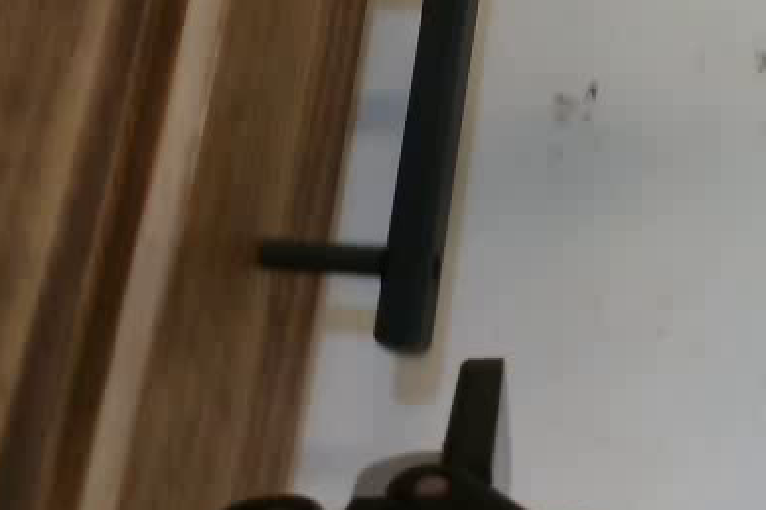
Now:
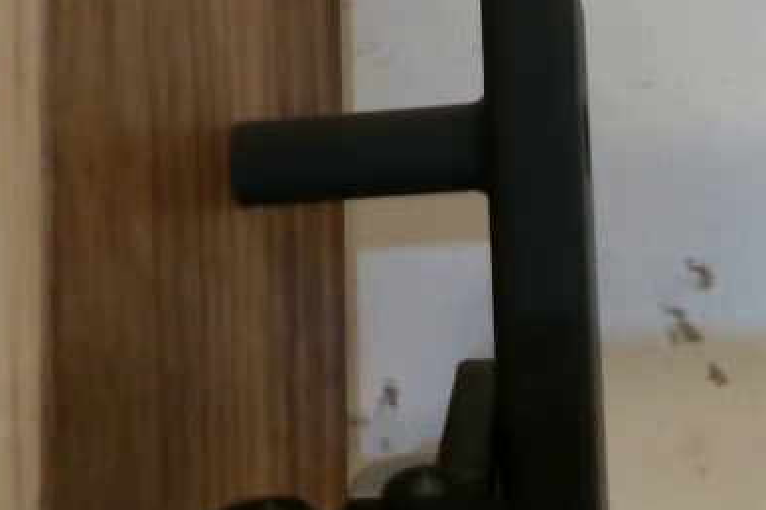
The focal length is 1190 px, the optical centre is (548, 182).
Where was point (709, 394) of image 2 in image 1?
out of view
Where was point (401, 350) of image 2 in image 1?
[603, 67]
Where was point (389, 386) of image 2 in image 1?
[593, 85]
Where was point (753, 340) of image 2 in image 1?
out of view
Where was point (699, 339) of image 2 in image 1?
out of view
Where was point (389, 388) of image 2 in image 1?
[593, 86]
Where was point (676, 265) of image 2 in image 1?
out of view
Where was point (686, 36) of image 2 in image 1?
out of view
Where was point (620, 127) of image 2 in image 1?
out of view
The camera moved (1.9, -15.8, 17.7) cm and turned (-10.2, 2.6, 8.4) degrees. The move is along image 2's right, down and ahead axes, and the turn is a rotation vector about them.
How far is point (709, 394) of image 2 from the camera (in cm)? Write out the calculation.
Same point in image 1: out of view, so can't triangulate
Estimated depth: about 24.0 cm
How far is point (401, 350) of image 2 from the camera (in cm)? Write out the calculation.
Same point in image 1: (603, 67)
Lens distortion: small
Without the rotation = (603, 67) rotated by (10.2, -2.6, -8.4) degrees = (516, -155)
Shift in y = -155 - 350 = -505 px
Pixels from centre = -155 - 182 = -337 px
Depth = (focal length * move down - pixels from centre * move ahead) / shift = (1190 * (-15.8) - (-337) * 17.7) / (-505) = (-18802 - (-5964.9)) / (-505) = -12837.1 / (-505) = 25.4 cm
